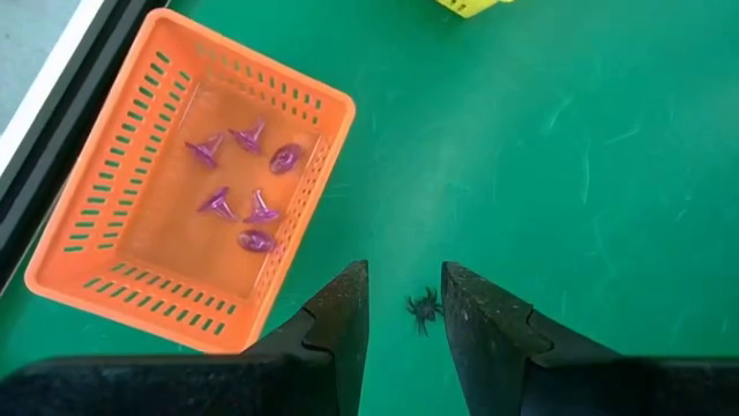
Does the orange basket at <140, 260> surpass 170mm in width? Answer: no
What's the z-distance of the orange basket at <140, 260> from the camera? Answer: roughly 232mm
